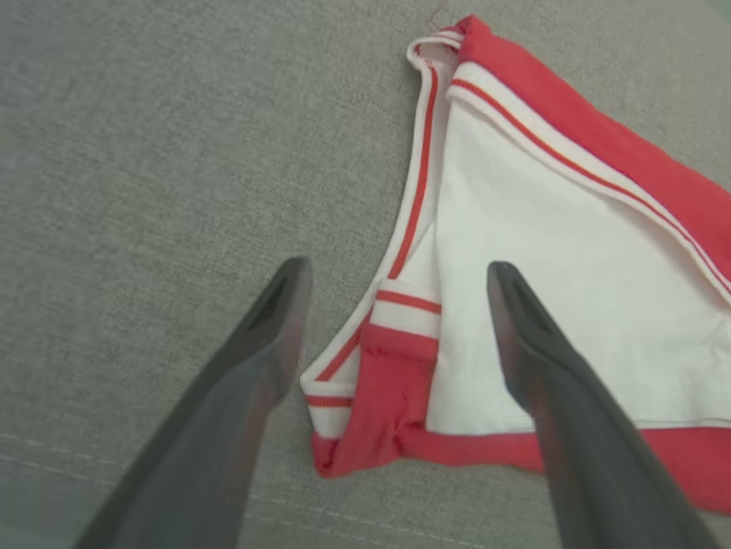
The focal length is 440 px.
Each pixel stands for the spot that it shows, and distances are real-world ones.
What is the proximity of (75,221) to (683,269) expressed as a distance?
9.43 inches

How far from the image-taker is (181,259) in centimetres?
14.2

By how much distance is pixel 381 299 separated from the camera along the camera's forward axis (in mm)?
150

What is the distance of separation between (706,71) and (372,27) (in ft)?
0.855

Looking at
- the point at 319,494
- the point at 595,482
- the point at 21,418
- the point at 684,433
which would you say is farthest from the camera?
the point at 684,433

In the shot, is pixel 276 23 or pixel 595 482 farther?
pixel 276 23

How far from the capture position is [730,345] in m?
0.190

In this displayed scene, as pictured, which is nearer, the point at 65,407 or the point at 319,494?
the point at 65,407

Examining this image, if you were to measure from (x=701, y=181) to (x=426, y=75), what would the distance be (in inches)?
6.39

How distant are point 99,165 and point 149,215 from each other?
22 mm

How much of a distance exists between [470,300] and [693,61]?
0.914ft

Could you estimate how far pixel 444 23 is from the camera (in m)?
0.200

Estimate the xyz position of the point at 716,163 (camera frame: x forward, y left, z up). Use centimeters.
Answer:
(25.0, -21.4, 6.7)

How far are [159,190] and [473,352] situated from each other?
11.8 centimetres

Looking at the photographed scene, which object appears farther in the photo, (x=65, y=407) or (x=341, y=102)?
(x=341, y=102)

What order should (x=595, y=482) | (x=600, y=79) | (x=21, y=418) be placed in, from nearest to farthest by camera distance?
(x=595, y=482), (x=21, y=418), (x=600, y=79)

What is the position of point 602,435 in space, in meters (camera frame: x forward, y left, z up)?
(0.065, -0.036, -0.024)

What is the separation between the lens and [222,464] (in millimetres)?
67

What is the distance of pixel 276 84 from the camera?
0.535 feet

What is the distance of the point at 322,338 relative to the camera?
0.152 meters

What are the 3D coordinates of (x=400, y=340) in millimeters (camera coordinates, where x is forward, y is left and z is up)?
(146, -12, -22)

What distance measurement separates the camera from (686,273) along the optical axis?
19.1 cm

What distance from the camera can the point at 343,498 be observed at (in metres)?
0.155
